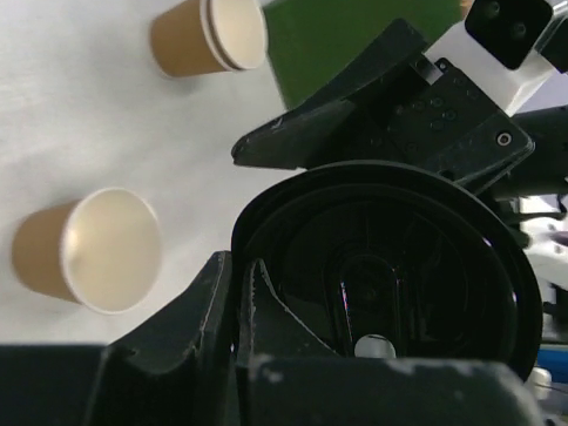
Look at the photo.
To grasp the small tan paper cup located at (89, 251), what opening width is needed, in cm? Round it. It's about 11 centimeters across.
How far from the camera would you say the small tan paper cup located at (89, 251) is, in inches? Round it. Somewhere near 14 inches.
